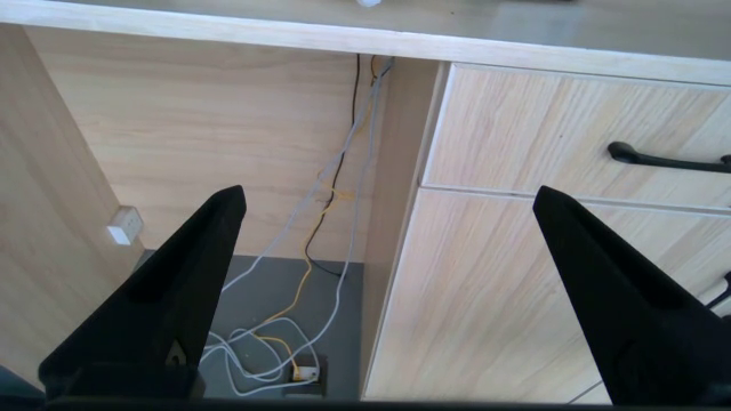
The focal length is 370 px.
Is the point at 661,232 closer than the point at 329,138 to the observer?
Yes

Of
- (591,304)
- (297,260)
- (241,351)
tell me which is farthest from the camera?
(297,260)

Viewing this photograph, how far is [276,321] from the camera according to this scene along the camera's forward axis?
1176 millimetres

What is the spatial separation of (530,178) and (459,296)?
0.663 ft

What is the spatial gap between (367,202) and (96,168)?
742 mm

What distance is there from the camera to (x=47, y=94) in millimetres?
862

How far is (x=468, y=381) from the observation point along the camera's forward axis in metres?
0.699

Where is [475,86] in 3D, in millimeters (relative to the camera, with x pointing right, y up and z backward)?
(71, 86, -251)

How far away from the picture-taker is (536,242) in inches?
14.97

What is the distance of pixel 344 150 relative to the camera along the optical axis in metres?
0.962

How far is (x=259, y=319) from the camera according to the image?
3.860 ft

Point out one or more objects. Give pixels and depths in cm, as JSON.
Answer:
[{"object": "drawers", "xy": [548, 126], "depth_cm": 27.4}]

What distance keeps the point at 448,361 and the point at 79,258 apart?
973mm

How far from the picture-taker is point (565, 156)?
0.970 feet

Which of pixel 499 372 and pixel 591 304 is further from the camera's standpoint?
pixel 499 372

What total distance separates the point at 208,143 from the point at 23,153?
369 millimetres

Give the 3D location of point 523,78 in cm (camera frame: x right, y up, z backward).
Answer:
(10.0, 9.0, -24.7)

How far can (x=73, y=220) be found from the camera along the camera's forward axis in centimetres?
96.7
